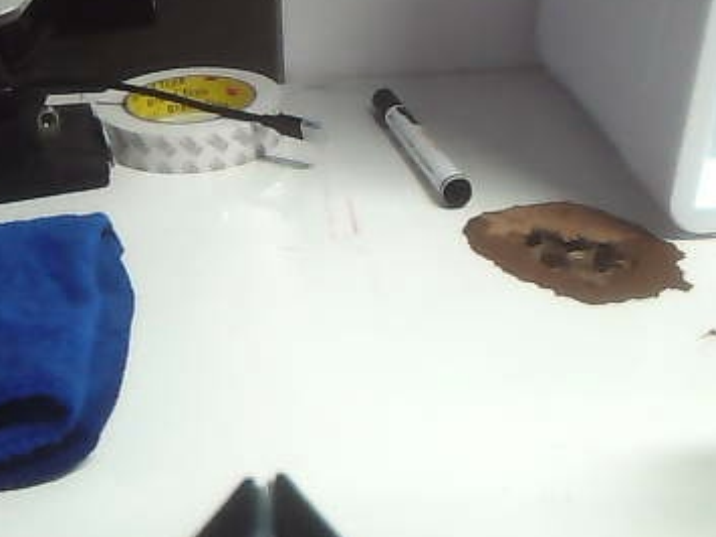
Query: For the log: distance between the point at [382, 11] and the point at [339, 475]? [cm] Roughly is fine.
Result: I get 42 cm.
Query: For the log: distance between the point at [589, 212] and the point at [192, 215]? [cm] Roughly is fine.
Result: I get 21 cm.
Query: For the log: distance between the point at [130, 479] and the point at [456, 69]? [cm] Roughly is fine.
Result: I get 44 cm.
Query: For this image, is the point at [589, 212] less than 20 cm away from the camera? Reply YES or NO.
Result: NO
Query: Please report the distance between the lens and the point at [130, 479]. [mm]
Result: 324 mm or so.
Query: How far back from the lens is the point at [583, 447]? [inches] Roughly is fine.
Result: Its depth is about 13 in.
